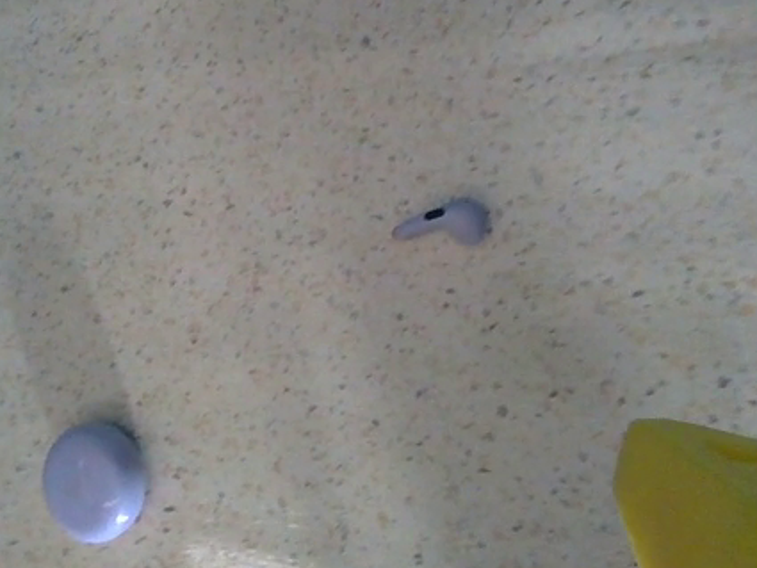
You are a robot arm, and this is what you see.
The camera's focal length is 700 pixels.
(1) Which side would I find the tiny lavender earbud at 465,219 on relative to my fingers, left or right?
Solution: right
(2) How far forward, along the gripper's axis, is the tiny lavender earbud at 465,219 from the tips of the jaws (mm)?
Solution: 143
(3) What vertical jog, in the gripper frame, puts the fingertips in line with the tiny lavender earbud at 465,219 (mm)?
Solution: down: 41
